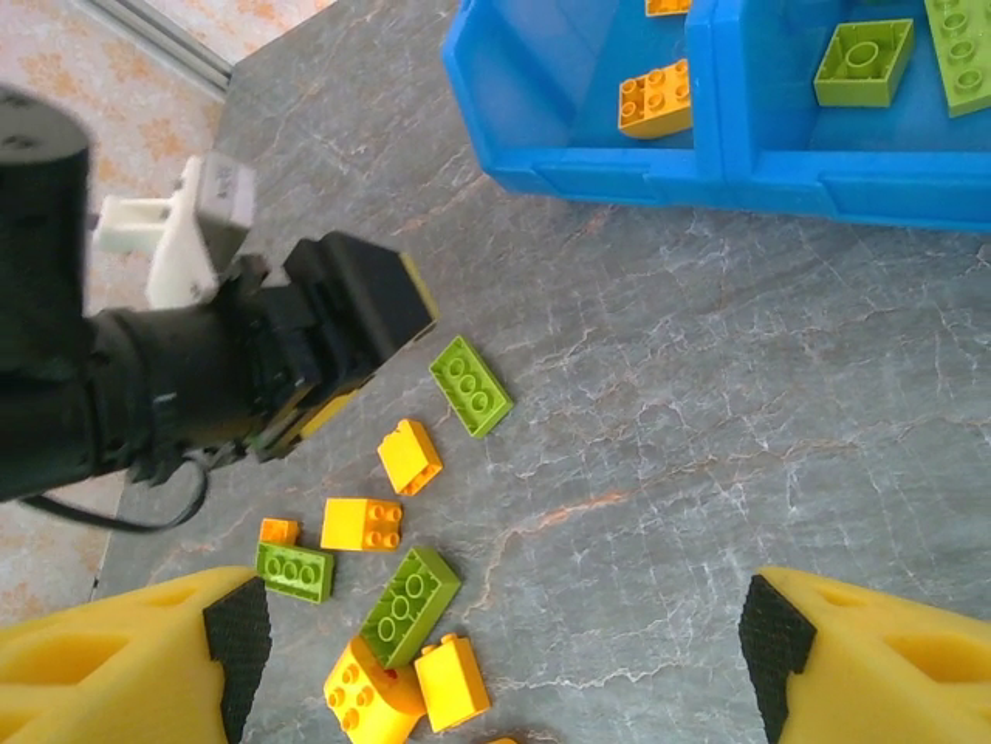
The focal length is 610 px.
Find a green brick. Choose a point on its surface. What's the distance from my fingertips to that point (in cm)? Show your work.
Where the fingertips would meet: pixel (504, 594), depth ~ 9.3 cm
Green brick: pixel (425, 585), depth ~ 35.0 cm
Forward = object depth - fingertip depth = 35.0 - 9.3 = 25.7 cm
Right of the fingertips ~ -4.5 cm
Down from the fingertips ~ 9.1 cm
Total distance = sqrt(forward**2 + right**2 + down**2) = sqrt(25.7**2 + (-4.5)**2 + 9.1**2) = 27.6 cm
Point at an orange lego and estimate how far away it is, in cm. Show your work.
Position in the image: (655, 99)
Opposite edges: (652, 72), (657, 137)
Apparent size = sqrt((657 - 652)**2 + (137 - 72)**2) = 65 px
Physical size ~ 3.7 cm
Distance = focal length * physical size / apparent size = 610 * 3.7 / 65 = 34.7 cm
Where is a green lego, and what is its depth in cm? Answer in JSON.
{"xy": [864, 61], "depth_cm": 28.8}
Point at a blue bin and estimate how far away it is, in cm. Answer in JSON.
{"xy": [538, 68], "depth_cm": 36.5}
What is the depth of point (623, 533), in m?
0.311
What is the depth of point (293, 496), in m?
0.471
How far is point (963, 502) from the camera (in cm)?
23.5
